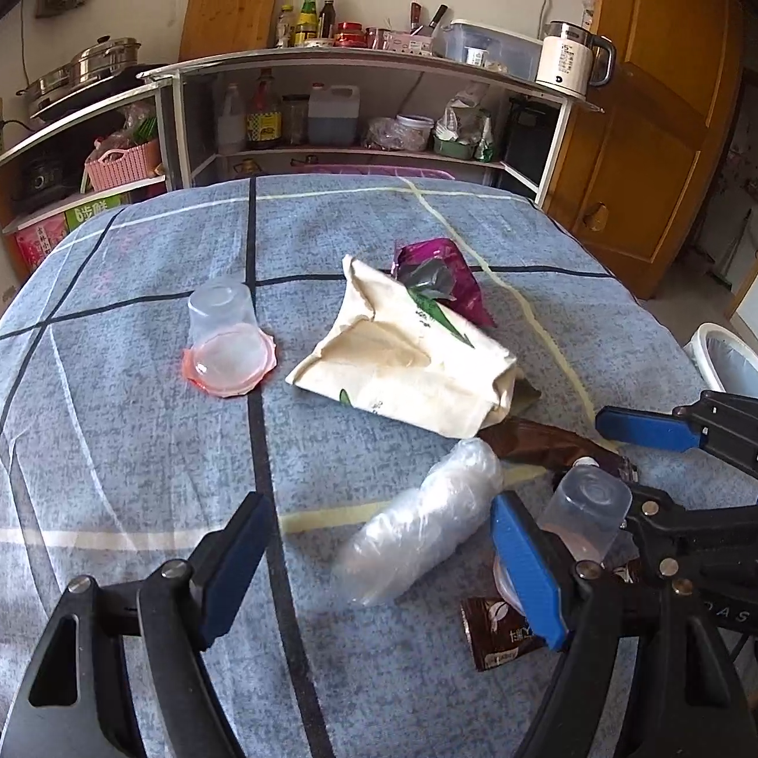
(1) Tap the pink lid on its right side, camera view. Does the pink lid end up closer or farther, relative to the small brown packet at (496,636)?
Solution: farther
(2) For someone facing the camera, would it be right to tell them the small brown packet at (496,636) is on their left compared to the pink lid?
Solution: yes
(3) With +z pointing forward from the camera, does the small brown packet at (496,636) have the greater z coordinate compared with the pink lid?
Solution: no
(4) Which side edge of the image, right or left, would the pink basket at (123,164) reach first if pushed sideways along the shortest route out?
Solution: left
